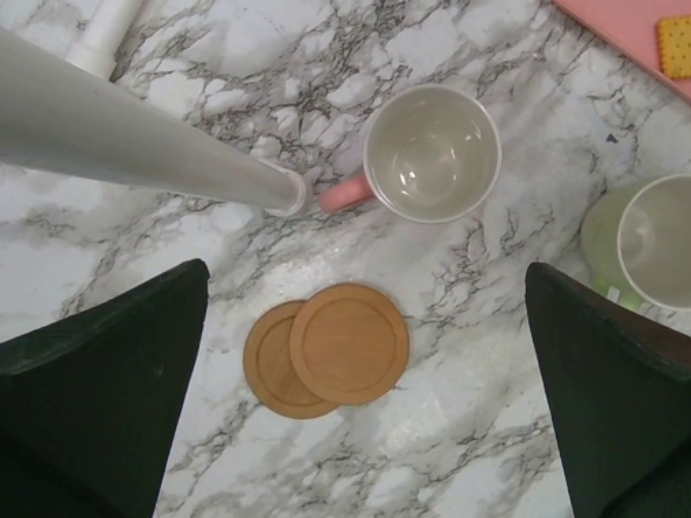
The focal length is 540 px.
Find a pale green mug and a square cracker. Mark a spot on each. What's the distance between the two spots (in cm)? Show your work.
Pale green mug: pixel (668, 242), depth ≈ 38.5 cm
Square cracker: pixel (680, 33), depth ≈ 40.4 cm
Difference in the image plane ≈ 15.9 cm
Depth difference = 40.4 − 38.5 = 1.9 cm
Distance = √(difference in the image plane² + depth difference²) = √(15.9² + 1.9²) = 16.0 cm
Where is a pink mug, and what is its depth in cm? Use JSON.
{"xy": [432, 145], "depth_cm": 40.5}
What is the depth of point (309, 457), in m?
0.414
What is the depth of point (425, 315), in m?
0.414
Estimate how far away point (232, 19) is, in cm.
42.4
